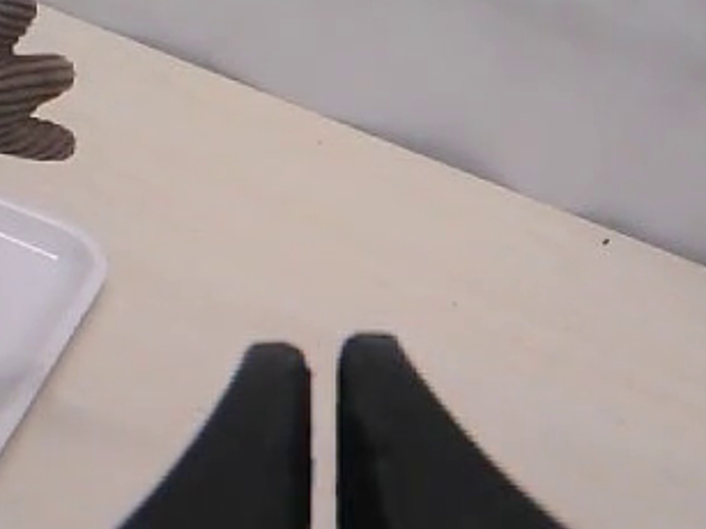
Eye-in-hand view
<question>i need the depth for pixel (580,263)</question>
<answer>27.1 inches</answer>
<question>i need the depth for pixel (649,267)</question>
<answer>28.3 inches</answer>
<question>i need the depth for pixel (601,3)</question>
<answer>26.5 inches</answer>
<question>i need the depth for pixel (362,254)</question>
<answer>23.4 inches</answer>
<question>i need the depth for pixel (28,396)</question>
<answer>16.0 inches</answer>
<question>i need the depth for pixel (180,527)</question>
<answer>3.2 inches</answer>
